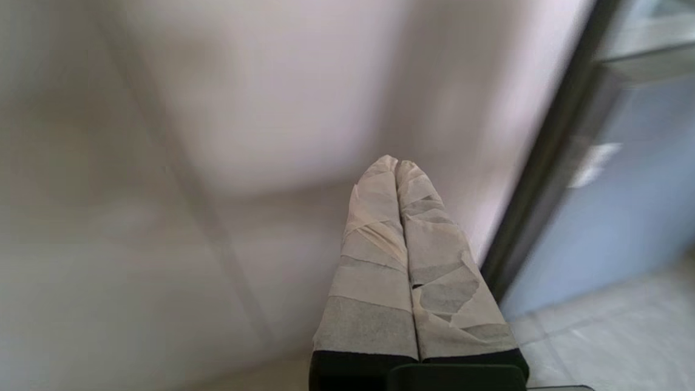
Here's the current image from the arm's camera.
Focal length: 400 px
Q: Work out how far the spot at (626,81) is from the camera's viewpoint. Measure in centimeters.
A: 49.2cm
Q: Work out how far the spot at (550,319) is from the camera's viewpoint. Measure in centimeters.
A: 110.9cm
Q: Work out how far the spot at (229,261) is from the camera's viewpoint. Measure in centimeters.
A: 65.0cm
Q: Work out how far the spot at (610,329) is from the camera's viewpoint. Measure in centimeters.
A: 108.1cm
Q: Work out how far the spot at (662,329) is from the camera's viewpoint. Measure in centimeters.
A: 107.3cm
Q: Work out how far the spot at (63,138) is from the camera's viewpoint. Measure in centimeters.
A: 40.8cm
